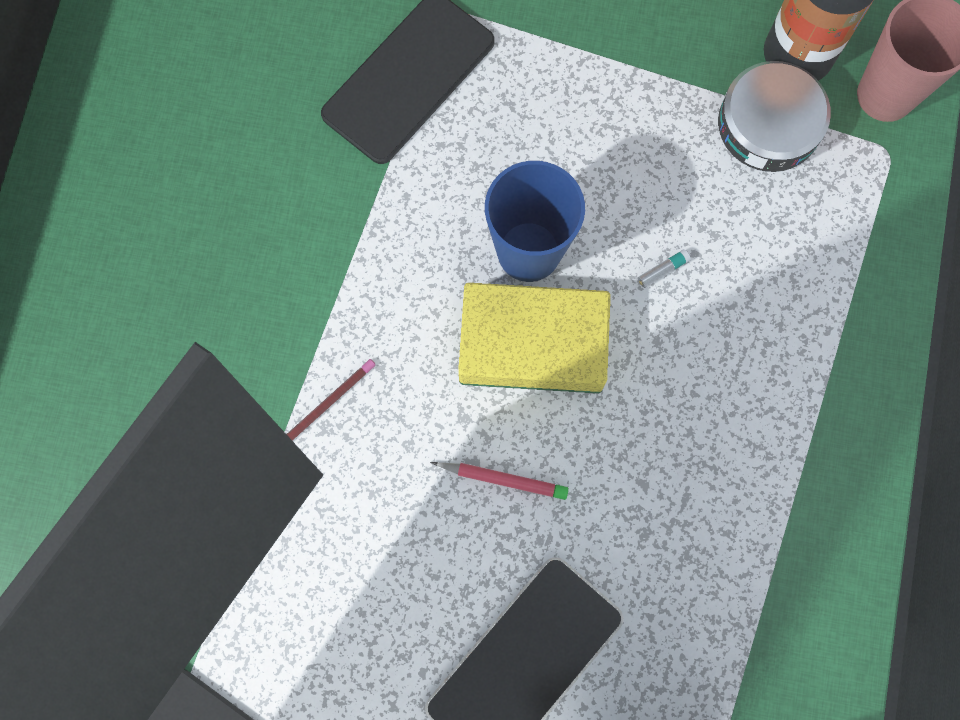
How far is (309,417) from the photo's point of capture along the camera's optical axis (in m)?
0.929

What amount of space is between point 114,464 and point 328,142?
22.97 inches

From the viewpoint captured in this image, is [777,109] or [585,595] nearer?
[585,595]

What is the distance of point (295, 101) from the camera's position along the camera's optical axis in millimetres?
997

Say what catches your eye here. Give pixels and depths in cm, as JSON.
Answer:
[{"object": "cup", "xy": [533, 217], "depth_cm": 95.8}, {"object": "phone", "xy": [530, 650], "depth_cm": 88.8}]

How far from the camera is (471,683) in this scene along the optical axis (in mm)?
882

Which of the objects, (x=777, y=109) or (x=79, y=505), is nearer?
(x=79, y=505)

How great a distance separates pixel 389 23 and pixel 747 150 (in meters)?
0.317

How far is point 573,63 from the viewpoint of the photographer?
1005mm

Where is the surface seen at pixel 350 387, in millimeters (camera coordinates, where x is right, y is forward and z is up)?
(-101, 937, -21)

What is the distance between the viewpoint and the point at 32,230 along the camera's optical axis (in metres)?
0.971

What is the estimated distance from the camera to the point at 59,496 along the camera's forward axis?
0.922 meters

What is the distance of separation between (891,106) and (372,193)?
0.422 meters

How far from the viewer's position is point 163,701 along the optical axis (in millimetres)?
877

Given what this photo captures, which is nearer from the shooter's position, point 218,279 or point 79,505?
point 79,505

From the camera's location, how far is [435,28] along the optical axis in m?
1.003

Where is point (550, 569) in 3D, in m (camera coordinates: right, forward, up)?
(0.053, 0.901, -0.157)

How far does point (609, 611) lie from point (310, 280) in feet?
1.142
